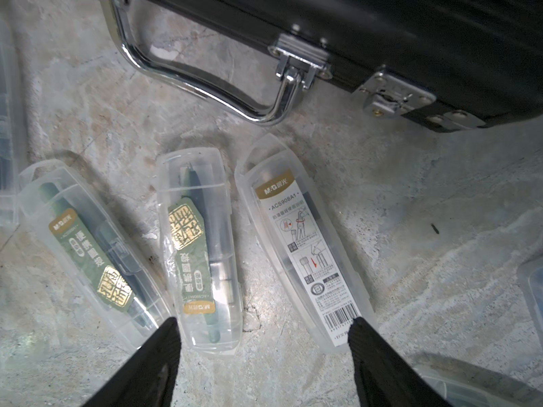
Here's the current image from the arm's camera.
(1) Is the black ribbed briefcase at pixel <386, 53> more distant from the camera than 200 millimeters? Write 1 for yes and 0 for no.
Solution: 0
(2) Find the distance between the surface at <361, 345> and the camera. I need it in mm.
Solution: Roughly 88 millimeters.
(3) Estimate the distance that separates the black ribbed briefcase at pixel <386, 53> and the surface at <351, 122>. I need it in mm.
Solution: Roughly 49 millimeters.
(4) Could you work out the distance between the surface at <109, 217> and the surface at <22, 310> (mm)?
Solution: Roughly 112 millimeters.
